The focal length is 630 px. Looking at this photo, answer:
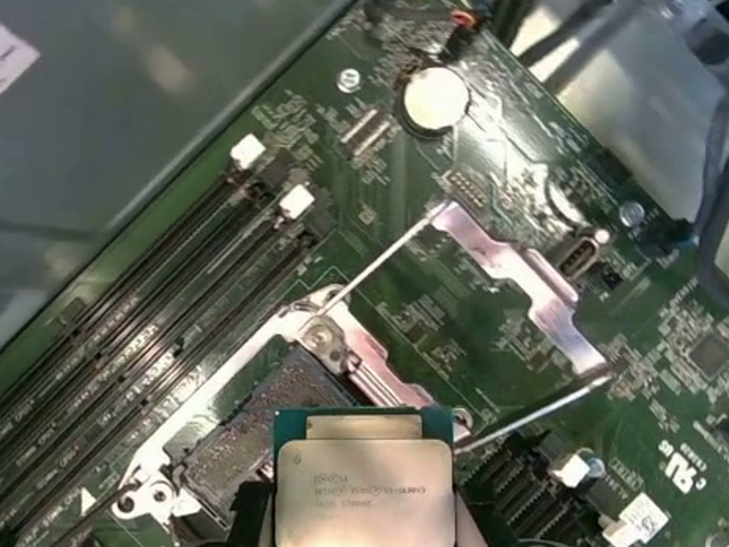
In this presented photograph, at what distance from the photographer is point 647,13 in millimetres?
220

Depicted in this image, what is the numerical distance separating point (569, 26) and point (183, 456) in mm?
195

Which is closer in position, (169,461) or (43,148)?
(43,148)

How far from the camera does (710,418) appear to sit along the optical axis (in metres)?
0.21

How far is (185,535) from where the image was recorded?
196 millimetres

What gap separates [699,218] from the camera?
0.18m

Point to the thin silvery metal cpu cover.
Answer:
(521,282)

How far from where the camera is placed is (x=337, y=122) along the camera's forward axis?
0.654ft

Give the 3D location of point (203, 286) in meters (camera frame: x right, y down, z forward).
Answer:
(-0.050, 0.004, 0.194)

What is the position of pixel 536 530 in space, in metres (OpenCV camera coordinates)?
(0.054, 0.081, 0.201)

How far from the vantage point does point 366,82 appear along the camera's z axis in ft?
0.66

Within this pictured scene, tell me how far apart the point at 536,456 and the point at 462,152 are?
9.6 cm

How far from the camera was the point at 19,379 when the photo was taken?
0.624ft

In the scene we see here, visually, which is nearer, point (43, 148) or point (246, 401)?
point (43, 148)

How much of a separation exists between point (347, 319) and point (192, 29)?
9.9 cm

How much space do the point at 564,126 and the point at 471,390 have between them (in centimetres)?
9.0

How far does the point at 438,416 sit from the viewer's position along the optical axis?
6.30 inches

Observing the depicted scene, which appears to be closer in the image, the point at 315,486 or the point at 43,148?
the point at 43,148
